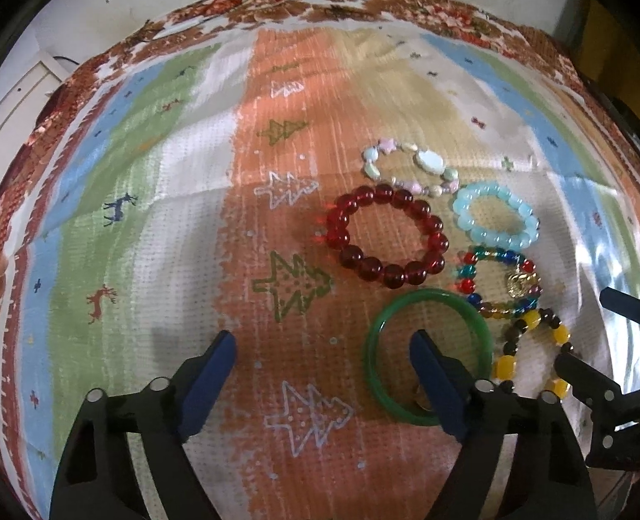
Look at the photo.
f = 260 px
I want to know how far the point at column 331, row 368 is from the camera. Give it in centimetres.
11.7

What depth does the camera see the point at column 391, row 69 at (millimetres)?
240

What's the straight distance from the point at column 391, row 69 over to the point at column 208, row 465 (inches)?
15.7

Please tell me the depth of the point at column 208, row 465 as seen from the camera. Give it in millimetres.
89

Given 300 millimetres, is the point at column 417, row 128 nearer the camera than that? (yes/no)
Yes

